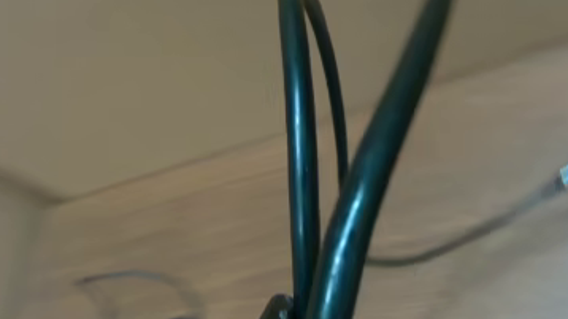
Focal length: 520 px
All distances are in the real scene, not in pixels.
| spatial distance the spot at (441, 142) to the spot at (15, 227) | 67.4 cm |
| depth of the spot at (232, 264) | 57.2 cm |
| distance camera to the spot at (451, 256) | 44.6 cm |
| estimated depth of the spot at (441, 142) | 49.7 cm |
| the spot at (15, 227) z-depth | 83.0 cm |
